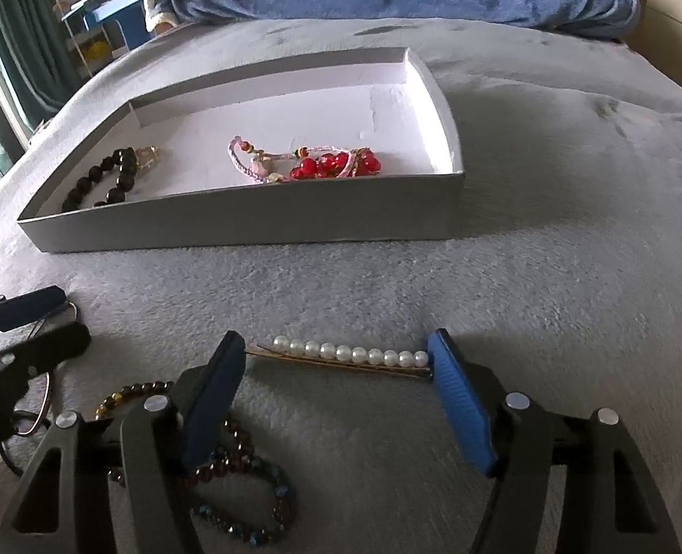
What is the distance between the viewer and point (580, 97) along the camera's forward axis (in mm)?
240

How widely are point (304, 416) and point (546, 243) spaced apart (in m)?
0.130

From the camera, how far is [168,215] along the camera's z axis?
0.140 meters

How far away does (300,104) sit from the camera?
24.5cm

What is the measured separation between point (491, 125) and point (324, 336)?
0.193 metres

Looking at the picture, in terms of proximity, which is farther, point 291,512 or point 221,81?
point 221,81

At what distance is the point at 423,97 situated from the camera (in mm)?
196

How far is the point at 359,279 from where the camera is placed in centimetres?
13.9

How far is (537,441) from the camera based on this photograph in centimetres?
5.9

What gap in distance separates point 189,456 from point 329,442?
5.0 cm

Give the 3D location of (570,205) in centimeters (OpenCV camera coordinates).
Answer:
(12.7, -3.7, 14.9)

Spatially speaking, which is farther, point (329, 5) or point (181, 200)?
point (329, 5)

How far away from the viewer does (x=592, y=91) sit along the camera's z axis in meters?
0.254

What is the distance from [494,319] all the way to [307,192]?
0.088 metres

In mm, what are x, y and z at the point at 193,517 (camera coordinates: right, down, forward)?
(-50, 85, 84)

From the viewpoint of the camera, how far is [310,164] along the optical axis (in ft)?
0.558

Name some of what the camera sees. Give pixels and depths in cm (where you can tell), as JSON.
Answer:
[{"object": "black bead bracelet", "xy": [105, 176]}, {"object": "pearl hair pin", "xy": [349, 357], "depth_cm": 11.5}, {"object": "grey tray", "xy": [241, 220], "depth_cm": 14.1}]

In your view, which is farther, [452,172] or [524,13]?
[524,13]
